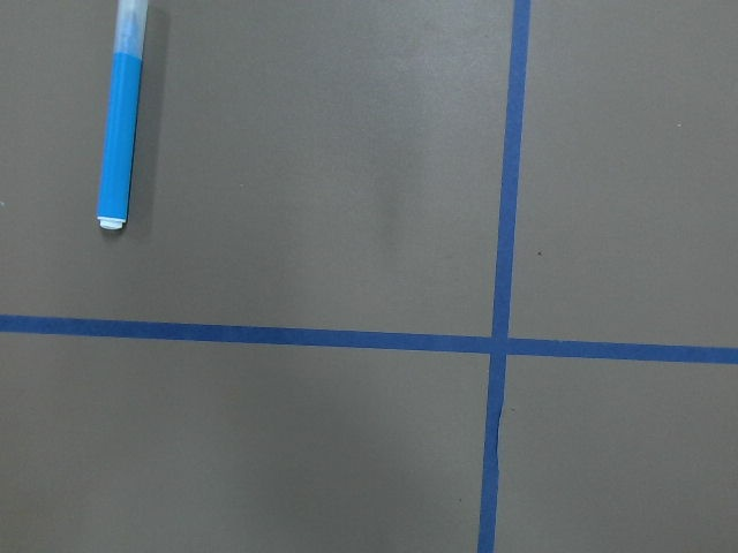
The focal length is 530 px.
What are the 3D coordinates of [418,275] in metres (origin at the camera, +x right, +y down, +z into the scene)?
(0.029, 0.001, 0.319)

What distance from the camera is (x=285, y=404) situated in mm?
318

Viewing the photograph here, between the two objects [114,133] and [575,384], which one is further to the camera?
[575,384]

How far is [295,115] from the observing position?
1.029 feet

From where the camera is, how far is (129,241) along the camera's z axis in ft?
1.023

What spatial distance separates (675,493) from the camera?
328mm

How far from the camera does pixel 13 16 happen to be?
30.4cm

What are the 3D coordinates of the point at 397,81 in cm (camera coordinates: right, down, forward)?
(1.7, -11.5, 31.5)

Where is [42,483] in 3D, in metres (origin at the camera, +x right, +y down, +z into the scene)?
(-0.194, 0.124, 0.314)

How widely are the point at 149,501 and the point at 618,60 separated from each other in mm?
386

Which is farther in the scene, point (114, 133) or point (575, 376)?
point (575, 376)

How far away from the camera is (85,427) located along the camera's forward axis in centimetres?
31.4

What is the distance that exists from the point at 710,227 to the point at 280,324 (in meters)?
0.268

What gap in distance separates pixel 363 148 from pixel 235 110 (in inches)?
3.08

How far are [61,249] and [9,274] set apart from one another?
0.110 feet

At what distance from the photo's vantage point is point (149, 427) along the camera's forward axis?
0.315 metres

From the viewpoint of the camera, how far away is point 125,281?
0.312 metres

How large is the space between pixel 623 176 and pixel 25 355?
371 mm

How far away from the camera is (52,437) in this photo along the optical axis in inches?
12.34

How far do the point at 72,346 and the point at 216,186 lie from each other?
0.127 m
